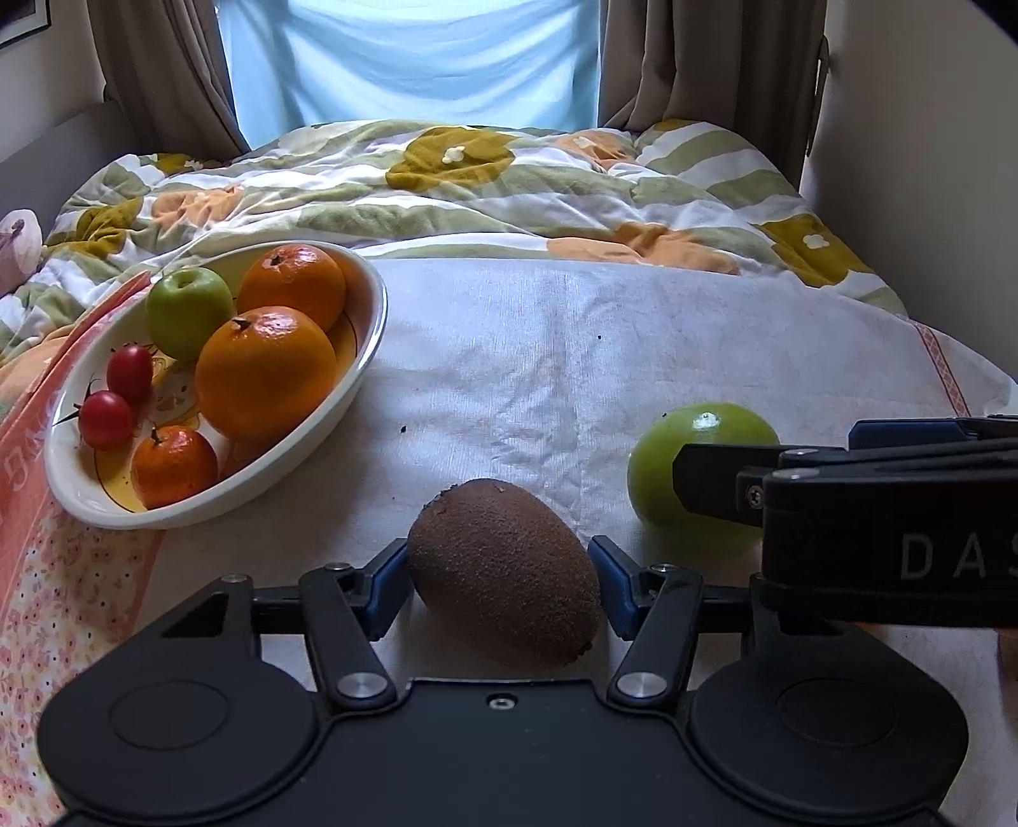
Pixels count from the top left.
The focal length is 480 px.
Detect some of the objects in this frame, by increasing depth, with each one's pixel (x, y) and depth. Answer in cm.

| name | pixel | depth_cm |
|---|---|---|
| green apple | [653, 497] | 14.8 |
| orange fruit | [175, 464] | 15.1 |
| orange fruit | [265, 370] | 16.0 |
| red cherry tomato | [106, 420] | 17.6 |
| green apple | [184, 307] | 19.7 |
| red cherry tomato | [129, 372] | 19.7 |
| orange fruit | [305, 278] | 20.5 |

